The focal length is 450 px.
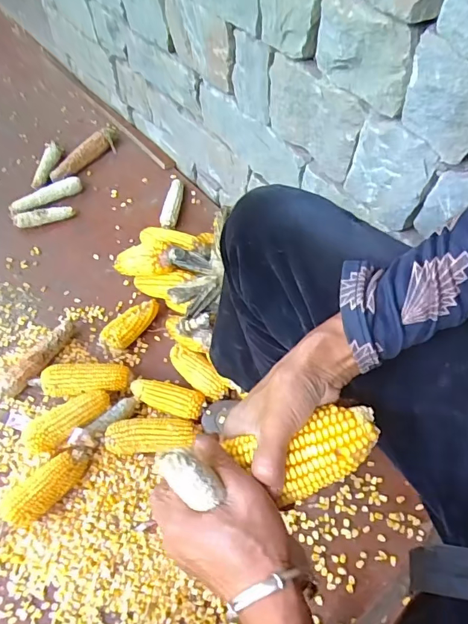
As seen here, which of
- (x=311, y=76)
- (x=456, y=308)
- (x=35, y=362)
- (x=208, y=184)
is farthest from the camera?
(x=208, y=184)

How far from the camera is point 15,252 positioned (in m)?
0.999

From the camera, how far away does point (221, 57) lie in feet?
2.413

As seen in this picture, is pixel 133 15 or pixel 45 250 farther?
pixel 45 250

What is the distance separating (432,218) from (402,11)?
25.3cm

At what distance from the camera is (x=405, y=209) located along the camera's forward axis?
627 mm

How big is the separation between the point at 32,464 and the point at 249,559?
0.606 m

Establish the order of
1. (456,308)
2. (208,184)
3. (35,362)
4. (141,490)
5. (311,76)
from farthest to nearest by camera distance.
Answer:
(208,184), (35,362), (141,490), (311,76), (456,308)

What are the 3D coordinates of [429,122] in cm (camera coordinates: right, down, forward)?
(22.9, -22.2, 52.8)

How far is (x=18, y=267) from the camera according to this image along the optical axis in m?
0.981

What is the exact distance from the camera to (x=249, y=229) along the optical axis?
1.299 ft

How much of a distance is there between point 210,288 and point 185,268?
7.3 centimetres

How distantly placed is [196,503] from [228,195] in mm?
836

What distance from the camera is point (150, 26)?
84.2cm

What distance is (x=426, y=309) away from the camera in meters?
0.332

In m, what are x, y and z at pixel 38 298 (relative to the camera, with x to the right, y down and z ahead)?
(-0.407, -0.028, 0.941)

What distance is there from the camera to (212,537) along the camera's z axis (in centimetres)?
28.7

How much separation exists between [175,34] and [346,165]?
404mm

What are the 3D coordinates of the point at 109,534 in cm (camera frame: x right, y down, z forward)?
(-19.3, 34.4, 69.7)

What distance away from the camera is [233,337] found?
1.930 feet

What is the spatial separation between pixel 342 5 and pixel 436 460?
49.4cm

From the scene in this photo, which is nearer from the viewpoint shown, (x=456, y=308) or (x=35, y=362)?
(x=456, y=308)

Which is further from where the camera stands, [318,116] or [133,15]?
[133,15]
